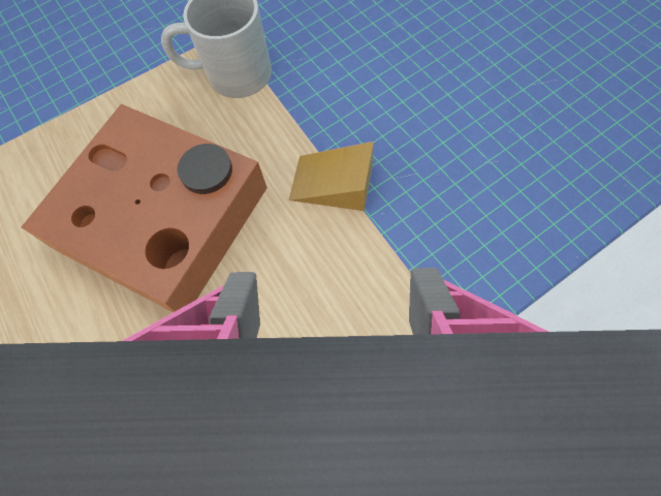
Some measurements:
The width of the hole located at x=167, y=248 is 37 millimeters.
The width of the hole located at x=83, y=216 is 21 millimeters.
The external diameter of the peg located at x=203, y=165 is 47 millimeters.
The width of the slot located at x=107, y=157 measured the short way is 21 millimeters.
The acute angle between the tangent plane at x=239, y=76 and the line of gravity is 1°.
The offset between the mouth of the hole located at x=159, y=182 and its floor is 6 millimeters.
